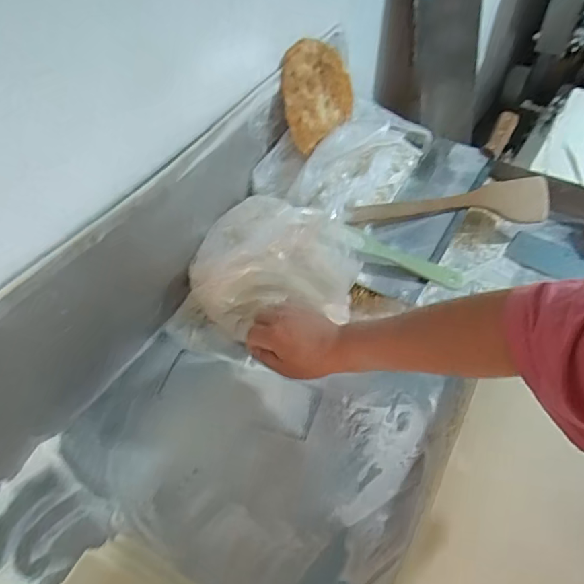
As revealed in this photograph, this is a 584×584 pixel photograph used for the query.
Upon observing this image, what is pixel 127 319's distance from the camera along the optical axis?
614 mm

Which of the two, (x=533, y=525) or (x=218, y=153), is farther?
(x=218, y=153)

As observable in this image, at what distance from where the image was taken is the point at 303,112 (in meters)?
0.705

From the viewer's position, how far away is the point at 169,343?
62.7 centimetres

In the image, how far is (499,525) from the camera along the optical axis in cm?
42.2

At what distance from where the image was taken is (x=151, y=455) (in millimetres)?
527

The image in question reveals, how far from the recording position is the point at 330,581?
431mm

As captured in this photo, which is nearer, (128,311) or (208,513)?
(208,513)

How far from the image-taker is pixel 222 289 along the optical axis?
631mm

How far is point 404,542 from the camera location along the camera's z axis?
450mm

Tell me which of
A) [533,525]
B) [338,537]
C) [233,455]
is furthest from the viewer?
[233,455]

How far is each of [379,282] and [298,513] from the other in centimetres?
31.2

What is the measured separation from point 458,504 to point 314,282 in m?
0.317

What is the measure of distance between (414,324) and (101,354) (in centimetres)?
40.2

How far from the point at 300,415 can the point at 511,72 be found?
198.6 centimetres

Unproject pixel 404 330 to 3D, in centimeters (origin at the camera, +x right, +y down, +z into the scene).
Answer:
(11.1, 3.9, 45.1)

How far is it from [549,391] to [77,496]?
0.489 m

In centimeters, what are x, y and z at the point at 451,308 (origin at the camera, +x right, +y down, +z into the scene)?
(15.2, 1.7, 43.3)

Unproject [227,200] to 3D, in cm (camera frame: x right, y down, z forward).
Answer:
(-9.2, -12.9, 69.5)

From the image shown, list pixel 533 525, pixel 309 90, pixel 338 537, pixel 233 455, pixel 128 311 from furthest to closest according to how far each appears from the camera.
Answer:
1. pixel 309 90
2. pixel 128 311
3. pixel 233 455
4. pixel 338 537
5. pixel 533 525

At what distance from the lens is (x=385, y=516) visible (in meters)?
0.469

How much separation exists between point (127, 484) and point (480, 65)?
1.893 metres

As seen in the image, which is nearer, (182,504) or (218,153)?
(182,504)
